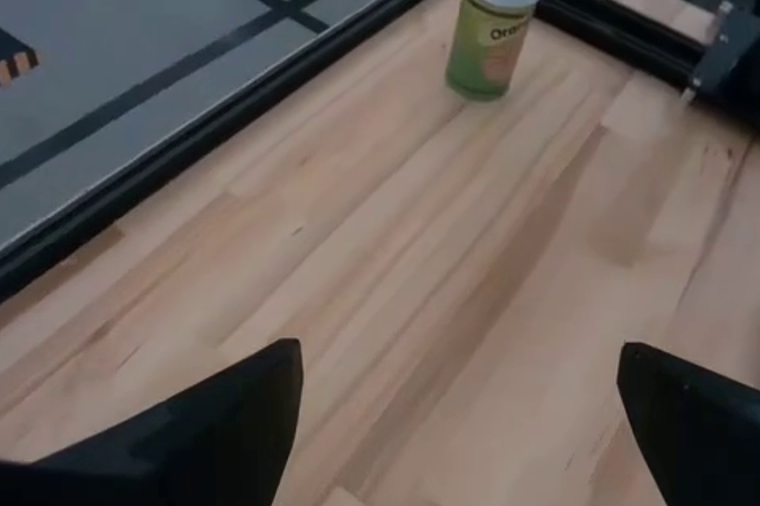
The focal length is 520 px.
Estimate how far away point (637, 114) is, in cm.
55.0
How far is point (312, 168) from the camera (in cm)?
44.4
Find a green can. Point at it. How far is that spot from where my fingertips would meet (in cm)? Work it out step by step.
Where the fingertips would meet: pixel (472, 371), depth ≈ 11.0 cm
Green can: pixel (490, 24), depth ≈ 45.9 cm
Forward = object depth − fingertip depth = 45.9 − 11.0 = 34.9 cm
Right of the fingertips ≈ 4.9 cm
Down from the fingertips ≈ -24.6 cm
Distance = √(forward² + right² + down²) = √(34.9² + 4.9² + (-24.6)²) = 43.0 cm
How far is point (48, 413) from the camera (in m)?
0.315
